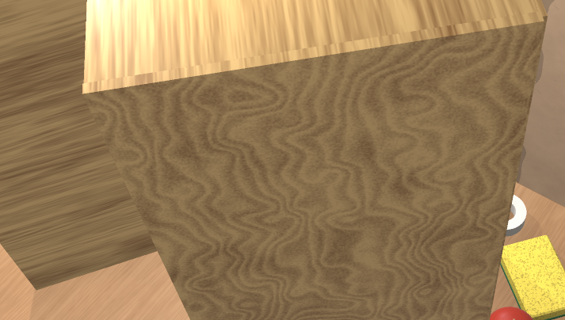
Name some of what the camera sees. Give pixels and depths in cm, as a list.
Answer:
- sponge (539, 280): 109.6 cm

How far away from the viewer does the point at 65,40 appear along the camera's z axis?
2.827ft

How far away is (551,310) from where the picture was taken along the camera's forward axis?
42.17 inches

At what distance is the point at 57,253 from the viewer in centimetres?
114.6

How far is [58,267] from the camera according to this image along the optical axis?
3.842 ft

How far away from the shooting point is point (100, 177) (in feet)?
3.437

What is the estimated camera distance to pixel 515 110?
59.7 cm

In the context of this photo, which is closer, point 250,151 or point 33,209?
point 250,151

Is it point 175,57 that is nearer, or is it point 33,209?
point 175,57

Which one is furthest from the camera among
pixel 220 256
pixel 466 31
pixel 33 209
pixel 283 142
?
pixel 33 209

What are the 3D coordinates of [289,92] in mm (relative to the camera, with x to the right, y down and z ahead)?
(5, -44, 555)

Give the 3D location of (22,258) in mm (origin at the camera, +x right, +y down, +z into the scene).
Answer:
(-342, 130, 1131)

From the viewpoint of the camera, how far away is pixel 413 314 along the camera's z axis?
0.852 metres

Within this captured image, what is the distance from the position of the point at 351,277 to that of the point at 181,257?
0.525 feet

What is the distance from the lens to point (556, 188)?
1615mm

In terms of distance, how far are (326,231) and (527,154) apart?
988 mm

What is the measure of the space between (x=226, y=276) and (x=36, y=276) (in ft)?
1.690

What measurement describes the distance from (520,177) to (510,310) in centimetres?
66.2
